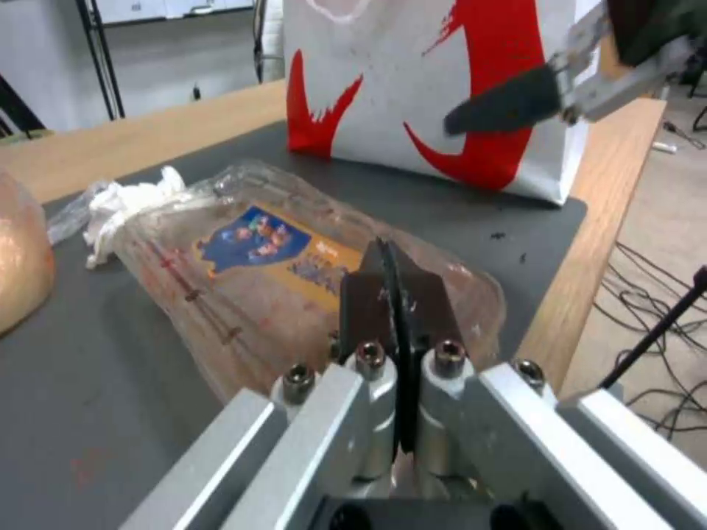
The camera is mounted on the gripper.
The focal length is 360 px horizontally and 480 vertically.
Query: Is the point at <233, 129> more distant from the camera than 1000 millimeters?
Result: no
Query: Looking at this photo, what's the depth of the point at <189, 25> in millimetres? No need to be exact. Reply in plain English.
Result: About 2654 millimeters from the camera.
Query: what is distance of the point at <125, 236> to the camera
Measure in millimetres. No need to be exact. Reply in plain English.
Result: Maybe 217 millimeters.
